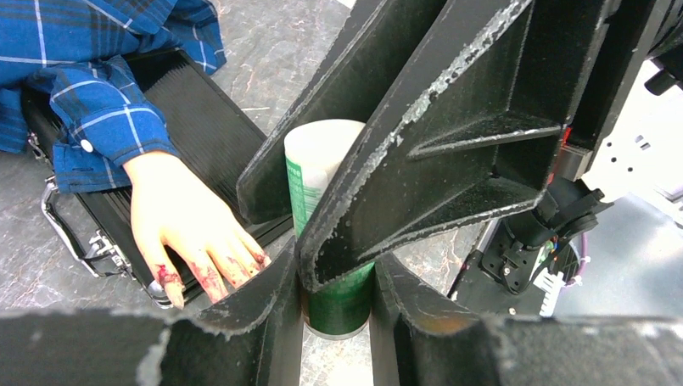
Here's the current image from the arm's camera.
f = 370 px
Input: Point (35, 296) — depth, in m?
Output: Point (35, 296) lies at roughly 0.363 metres from the camera.
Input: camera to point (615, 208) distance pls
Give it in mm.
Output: Along the camera's viewing axis, point (615, 208) is 634 millimetres out.
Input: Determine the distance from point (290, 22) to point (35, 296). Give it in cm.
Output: The real-world distance between point (290, 22) and point (35, 296) is approximately 58.2 centimetres.
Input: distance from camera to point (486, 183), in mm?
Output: The camera is separated from point (486, 183) by 106 millimetres.
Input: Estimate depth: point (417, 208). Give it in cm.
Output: The camera sees point (417, 208) at a depth of 9.3 centimetres.
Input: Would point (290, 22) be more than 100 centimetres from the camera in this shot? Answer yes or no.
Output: no
